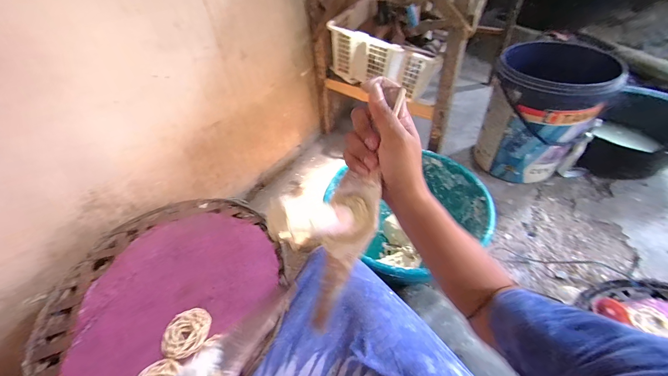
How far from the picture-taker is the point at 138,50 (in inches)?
23.30

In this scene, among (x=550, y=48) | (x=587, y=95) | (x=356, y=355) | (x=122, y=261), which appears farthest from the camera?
(x=550, y=48)

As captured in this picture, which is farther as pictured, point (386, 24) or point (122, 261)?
point (386, 24)

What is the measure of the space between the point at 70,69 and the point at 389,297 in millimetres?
732

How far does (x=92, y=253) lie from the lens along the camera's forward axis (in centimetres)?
55.9

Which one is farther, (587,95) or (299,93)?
(299,93)

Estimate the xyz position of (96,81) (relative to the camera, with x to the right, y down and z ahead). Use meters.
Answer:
(-0.467, -0.209, 0.554)

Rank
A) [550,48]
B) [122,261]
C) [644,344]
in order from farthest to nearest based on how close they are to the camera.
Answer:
[550,48] → [122,261] → [644,344]

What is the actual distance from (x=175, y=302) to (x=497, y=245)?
821 millimetres

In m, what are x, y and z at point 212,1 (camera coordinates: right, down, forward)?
(-0.291, -0.449, 0.679)

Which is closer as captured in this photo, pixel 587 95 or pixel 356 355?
pixel 356 355

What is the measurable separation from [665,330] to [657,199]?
0.544 meters

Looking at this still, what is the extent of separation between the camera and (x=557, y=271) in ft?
2.572

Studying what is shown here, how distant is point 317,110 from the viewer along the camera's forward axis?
1.188 m

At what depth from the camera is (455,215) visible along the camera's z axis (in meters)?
0.866

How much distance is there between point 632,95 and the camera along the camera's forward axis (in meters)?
1.087

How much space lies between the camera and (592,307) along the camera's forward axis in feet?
2.125

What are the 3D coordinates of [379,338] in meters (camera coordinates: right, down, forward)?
(0.079, 0.260, 0.487)

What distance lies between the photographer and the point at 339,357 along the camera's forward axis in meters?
0.493

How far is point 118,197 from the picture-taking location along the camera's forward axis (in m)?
0.664

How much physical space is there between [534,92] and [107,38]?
1035mm

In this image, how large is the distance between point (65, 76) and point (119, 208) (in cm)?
29.7

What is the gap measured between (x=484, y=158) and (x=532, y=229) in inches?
11.24
